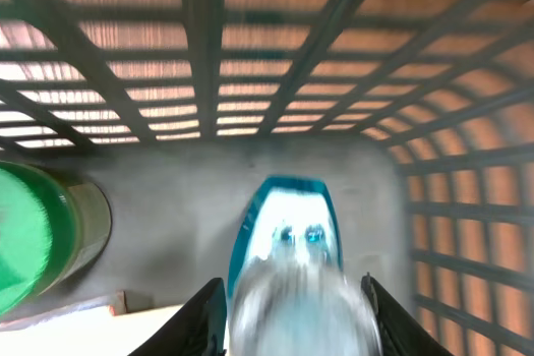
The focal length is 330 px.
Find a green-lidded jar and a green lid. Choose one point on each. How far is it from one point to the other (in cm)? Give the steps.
Green-lidded jar: at (40, 214), depth ≈ 13.2 cm
Green lid: at (10, 223), depth ≈ 12.9 cm
Gap in the image plane ≈ 1.0 cm
Depth gap = 13.2 - 12.9 = 0.3 cm
Total distance = √(gap in the image plane² + depth gap²) = √(1.0² + 0.3²) = 1.0 cm
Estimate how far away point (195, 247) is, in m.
0.23
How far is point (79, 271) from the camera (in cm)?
20.8
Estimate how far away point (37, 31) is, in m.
0.08
